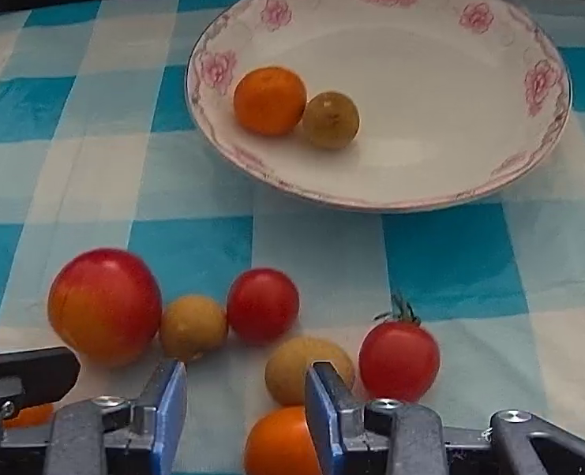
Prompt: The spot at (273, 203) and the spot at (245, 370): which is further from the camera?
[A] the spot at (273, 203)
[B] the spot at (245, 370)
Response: [A] the spot at (273, 203)

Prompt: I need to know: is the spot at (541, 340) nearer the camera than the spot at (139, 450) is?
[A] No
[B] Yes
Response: [A] No

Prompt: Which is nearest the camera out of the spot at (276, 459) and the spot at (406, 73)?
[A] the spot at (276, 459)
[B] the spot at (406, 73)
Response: [A] the spot at (276, 459)

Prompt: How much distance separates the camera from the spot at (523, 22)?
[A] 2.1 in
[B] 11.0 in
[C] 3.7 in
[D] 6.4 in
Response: [B] 11.0 in

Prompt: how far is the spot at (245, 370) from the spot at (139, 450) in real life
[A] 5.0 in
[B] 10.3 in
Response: [A] 5.0 in

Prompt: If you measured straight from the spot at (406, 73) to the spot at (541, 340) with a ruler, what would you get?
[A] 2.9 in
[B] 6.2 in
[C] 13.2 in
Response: [B] 6.2 in

